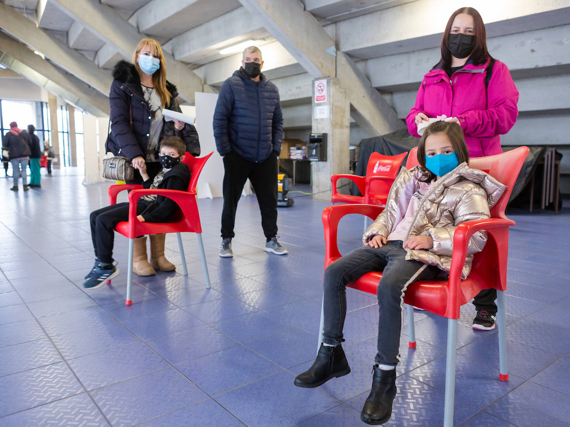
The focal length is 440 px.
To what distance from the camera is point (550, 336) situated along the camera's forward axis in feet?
6.29

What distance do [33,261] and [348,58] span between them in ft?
19.5

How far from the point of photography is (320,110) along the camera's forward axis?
7.49 metres

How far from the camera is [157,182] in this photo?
263 centimetres

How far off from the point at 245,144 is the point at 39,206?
14.6ft

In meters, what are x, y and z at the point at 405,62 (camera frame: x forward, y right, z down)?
(7.32, 1.99, -2.50)

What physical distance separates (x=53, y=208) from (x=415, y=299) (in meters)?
6.11

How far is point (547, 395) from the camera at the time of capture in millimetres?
1451

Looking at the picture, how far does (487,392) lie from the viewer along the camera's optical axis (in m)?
1.47

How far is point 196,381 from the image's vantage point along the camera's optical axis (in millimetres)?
1530

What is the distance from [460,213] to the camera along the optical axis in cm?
144

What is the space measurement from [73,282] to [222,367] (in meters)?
1.50

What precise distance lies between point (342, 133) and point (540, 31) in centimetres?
309

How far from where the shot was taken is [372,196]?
347 cm

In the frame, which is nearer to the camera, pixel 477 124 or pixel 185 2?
pixel 477 124

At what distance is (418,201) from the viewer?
61.7 inches

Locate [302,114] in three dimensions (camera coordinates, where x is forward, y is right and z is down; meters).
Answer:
(10.75, 0.43, -2.41)

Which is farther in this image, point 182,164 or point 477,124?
point 182,164

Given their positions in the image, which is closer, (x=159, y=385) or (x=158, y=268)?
(x=159, y=385)

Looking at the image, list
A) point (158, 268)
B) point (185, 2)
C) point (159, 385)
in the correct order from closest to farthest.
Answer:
point (159, 385), point (158, 268), point (185, 2)

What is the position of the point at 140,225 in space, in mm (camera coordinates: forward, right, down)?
(2375, -778, 64)

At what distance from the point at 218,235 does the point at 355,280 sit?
293 centimetres

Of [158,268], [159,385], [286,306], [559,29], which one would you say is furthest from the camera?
[559,29]
